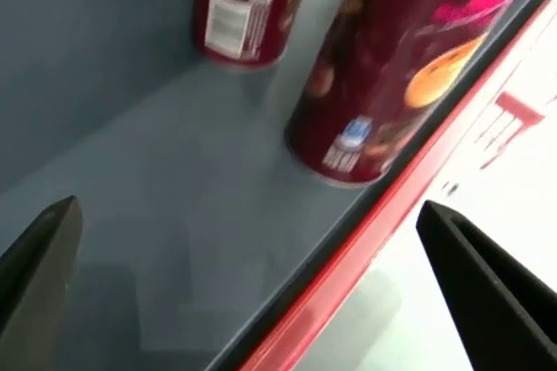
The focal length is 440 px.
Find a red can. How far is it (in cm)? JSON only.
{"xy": [408, 31], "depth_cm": 17.6}
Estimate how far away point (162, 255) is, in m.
0.213
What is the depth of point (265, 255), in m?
0.219
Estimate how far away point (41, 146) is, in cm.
23.6
